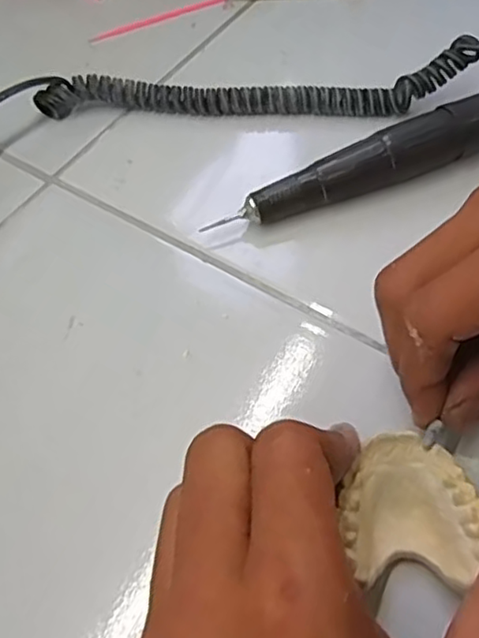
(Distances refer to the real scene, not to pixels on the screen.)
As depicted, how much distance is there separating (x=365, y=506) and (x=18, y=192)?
0.227 metres

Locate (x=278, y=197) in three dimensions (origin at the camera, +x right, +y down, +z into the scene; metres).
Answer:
(0.019, -0.058, 0.295)

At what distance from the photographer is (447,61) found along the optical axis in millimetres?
318

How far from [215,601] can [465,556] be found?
9.0cm

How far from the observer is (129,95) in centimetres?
34.4

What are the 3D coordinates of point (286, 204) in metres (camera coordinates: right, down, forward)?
(0.023, -0.056, 0.298)

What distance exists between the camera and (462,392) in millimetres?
228

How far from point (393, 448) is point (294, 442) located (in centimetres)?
5.4

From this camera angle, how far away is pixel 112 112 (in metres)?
0.352

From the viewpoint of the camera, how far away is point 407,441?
0.229 meters

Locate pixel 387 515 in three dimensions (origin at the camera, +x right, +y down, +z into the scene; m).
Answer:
(0.054, 0.068, 0.235)

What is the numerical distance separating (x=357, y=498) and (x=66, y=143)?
9.44 inches

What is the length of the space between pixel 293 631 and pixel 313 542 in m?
0.021

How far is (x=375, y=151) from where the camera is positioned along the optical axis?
29.3 cm

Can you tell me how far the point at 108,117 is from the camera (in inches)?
13.83

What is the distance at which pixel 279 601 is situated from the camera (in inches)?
6.28

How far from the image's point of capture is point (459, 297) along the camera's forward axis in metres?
0.199

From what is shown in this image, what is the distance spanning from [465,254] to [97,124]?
22.6 centimetres
